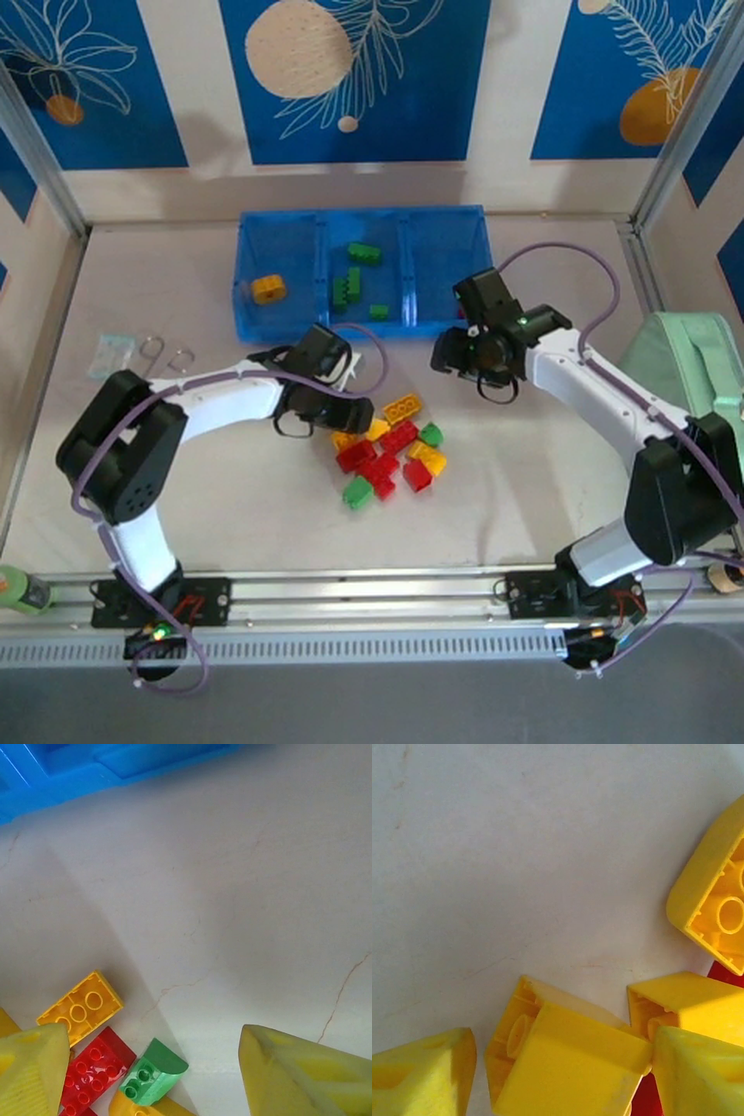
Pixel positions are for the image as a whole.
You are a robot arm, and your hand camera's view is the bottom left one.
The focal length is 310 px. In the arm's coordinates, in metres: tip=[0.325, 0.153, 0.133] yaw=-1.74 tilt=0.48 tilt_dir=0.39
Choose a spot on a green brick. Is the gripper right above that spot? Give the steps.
Green brick: at (153, 1071)
Going straight down, the gripper lands at: (199, 968)
Offset right in the picture ≈ -0.026 m
Offset up in the picture ≈ -0.063 m
Picture right, in the arm's axes = (cos(yaw), sin(yaw)) = (cos(-1.74), sin(-1.74)) = (-0.168, -0.986)
Picture up, in the arm's axes = (-sin(yaw), cos(yaw)) = (0.986, -0.168)
Move = offset right × picture right + offset up × picture up = -0.026 × (-0.168, -0.986) + (-0.063) × (0.986, -0.168) = (-0.058, 0.036) m
Goal = tip + move = (0.325, 0.153) + (-0.058, 0.036) = (0.267, 0.189) m
Length of the move = √((-0.058)² + 0.036²) = 0.068 m
Lined up (within 0.02 m)? 0.068 ≥ 0.02, so no
